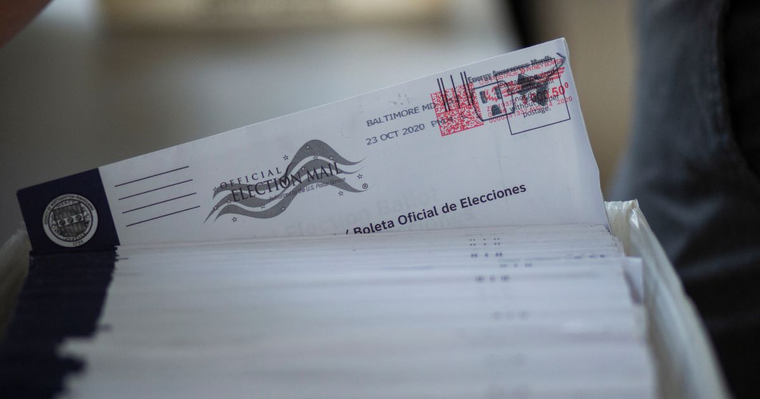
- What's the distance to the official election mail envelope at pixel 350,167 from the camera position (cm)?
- Approx. 29.9 cm.
